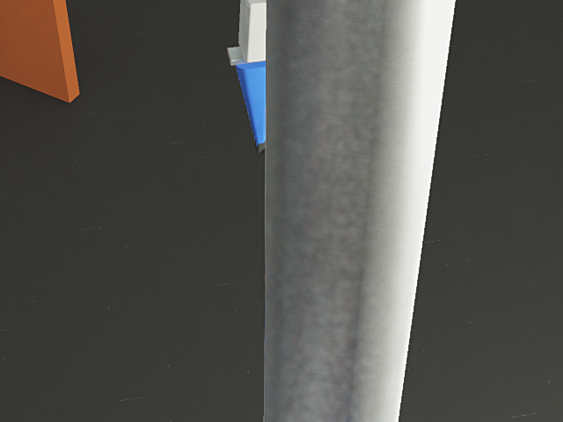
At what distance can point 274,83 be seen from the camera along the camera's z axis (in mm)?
404

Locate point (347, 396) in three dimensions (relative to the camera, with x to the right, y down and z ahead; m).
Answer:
(0.031, 0.088, 0.491)

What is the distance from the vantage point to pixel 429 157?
428mm

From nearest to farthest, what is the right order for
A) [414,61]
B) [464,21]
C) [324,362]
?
[414,61], [324,362], [464,21]

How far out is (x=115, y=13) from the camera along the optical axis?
260.8 centimetres

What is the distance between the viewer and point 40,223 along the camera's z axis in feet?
6.82

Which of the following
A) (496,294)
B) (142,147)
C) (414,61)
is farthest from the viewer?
(142,147)

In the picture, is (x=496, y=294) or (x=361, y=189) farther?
(x=496, y=294)

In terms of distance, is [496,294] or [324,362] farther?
[496,294]

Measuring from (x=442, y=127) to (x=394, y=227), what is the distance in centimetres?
192.0

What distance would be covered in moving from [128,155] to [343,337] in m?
1.81

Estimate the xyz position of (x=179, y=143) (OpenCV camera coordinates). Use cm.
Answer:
(-22.4, -14.7, 225.9)

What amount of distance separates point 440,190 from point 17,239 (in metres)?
0.87

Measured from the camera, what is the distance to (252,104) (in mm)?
878

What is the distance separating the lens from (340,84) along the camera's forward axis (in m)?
0.38

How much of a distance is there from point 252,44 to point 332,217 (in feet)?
1.37

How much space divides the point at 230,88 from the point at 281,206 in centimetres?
199.0

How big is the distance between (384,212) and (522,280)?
1.63 m

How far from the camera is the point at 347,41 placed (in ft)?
1.21

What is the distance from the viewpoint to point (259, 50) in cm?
82.2

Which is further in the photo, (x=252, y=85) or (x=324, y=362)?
(x=252, y=85)

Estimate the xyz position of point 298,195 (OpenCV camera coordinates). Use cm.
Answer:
(0.7, -0.6, 42.2)

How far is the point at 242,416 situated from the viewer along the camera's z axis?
1762 mm
